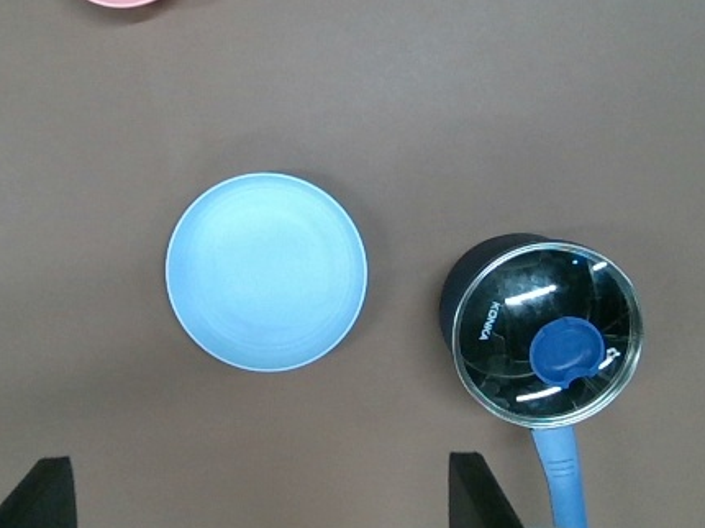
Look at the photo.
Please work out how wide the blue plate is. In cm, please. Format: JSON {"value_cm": 20.1}
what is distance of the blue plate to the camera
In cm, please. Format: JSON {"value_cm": 64.7}
